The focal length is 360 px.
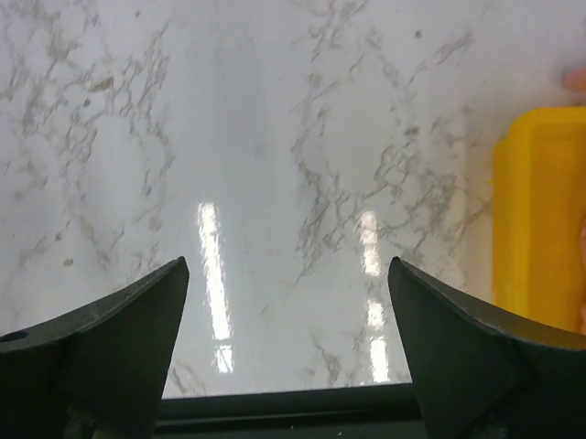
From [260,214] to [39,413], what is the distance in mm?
263

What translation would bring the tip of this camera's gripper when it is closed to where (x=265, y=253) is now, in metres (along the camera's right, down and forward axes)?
(-0.021, 0.010, 0.177)

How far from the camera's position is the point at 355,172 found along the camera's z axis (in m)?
0.317

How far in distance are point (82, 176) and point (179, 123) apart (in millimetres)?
104

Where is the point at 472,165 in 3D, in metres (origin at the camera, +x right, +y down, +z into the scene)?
(0.158, -0.049, 0.312)

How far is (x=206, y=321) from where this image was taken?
0.333m

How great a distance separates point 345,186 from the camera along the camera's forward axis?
12.53 inches

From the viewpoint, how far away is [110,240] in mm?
332

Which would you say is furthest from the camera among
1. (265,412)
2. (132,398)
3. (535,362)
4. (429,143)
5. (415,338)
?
(265,412)

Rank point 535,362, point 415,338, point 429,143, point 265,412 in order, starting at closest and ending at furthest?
point 535,362 → point 415,338 → point 429,143 → point 265,412

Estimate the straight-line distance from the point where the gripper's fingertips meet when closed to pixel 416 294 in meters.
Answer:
0.053

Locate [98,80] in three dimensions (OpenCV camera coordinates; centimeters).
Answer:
(-17.6, -12.7, 32.3)

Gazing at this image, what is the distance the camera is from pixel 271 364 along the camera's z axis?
1.090ft

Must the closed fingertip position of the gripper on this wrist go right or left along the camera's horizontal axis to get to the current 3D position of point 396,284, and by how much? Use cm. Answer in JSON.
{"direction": "right", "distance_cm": 4.4}

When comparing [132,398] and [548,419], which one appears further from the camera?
[132,398]

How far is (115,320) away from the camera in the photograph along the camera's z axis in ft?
0.295

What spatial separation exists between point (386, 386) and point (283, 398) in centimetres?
9.7

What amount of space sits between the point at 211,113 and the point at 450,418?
294 millimetres

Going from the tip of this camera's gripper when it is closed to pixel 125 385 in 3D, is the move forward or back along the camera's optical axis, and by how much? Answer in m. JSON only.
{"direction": "back", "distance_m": 0.054}

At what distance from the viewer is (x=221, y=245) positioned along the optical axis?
0.327 m

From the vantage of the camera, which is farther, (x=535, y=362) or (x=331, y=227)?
(x=331, y=227)

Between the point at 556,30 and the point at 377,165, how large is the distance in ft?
0.615

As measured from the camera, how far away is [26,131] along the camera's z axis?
33.0 centimetres

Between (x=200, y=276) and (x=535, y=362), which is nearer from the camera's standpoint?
(x=535, y=362)

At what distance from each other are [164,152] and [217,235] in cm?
9.0

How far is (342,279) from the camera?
0.324m

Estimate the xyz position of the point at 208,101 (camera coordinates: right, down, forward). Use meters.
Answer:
(-0.074, -0.106, 0.320)
